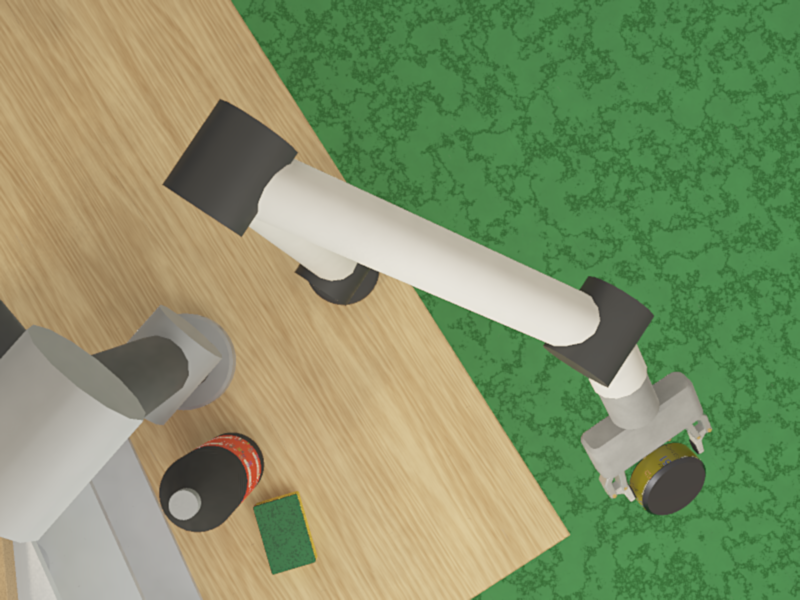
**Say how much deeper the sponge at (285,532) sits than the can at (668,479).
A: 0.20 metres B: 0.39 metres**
A

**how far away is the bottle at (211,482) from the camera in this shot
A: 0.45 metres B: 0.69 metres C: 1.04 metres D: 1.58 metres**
C

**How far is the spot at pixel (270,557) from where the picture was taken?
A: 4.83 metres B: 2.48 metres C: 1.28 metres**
C

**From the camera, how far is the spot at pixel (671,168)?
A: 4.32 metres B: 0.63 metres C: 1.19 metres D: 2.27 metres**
D

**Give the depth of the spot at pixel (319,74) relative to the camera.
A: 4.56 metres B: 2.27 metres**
B

